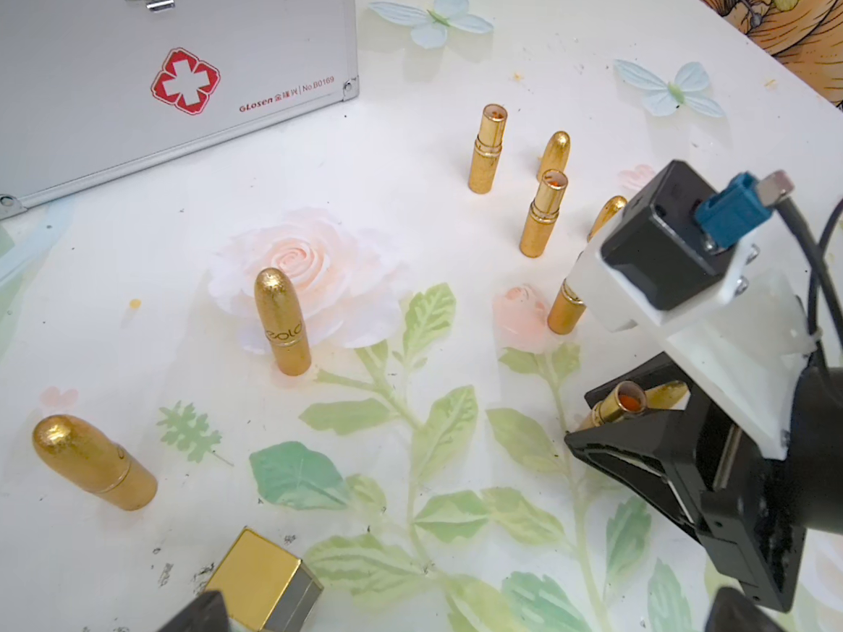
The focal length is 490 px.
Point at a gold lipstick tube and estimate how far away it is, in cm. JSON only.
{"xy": [496, 116], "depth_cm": 33.3}
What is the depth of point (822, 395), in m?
0.167
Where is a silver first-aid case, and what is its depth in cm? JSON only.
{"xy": [71, 53], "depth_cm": 26.0}
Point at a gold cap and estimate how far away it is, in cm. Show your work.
Location: (77, 450)
Edge pixels: (78, 486), (108, 440)
Size in pixels = √((108 - 78)² + (486 - 440)²) = 55 px
Real size ≈ 2.0 cm
Distance = focal length × real size / size in pixels = 490 × 2.0 / 55 = 17.8 cm
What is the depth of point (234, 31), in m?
0.306
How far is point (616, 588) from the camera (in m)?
0.246
